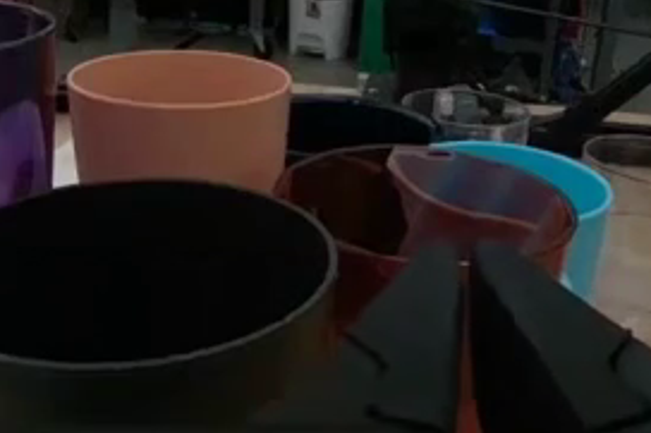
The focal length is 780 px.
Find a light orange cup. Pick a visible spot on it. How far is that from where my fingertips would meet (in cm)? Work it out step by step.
Where the fingertips would meet: pixel (477, 283), depth ~ 11.0 cm
Light orange cup: pixel (178, 113), depth ~ 24.5 cm
Forward = object depth - fingertip depth = 24.5 - 11.0 = 13.5 cm
Right of the fingertips ~ -8.2 cm
Down from the fingertips ~ -3.0 cm
Total distance = sqrt(forward**2 + right**2 + down**2) = sqrt(13.5**2 + (-8.2)**2 + (-3.0)**2) = 16.1 cm
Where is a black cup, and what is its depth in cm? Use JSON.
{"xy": [120, 307], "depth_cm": 18.5}
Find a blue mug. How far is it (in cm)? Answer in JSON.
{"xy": [594, 185], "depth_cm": 32.0}
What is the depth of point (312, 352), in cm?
14.0
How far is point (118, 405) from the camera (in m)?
0.118
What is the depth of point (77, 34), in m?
3.389
